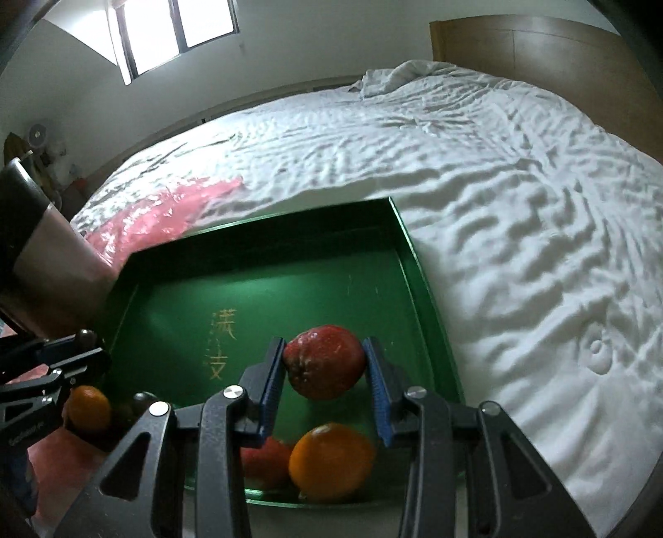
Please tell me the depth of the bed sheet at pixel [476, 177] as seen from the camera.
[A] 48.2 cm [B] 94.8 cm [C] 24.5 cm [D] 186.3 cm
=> [C] 24.5 cm
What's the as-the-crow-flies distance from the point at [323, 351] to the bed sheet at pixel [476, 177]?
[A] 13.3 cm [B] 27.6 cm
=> [B] 27.6 cm
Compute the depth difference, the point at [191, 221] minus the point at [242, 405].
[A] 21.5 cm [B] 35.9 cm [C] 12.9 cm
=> [A] 21.5 cm
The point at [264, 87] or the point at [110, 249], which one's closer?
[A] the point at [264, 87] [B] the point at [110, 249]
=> [B] the point at [110, 249]
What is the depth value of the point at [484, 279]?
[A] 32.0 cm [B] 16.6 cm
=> [B] 16.6 cm
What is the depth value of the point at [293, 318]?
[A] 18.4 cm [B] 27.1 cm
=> [A] 18.4 cm
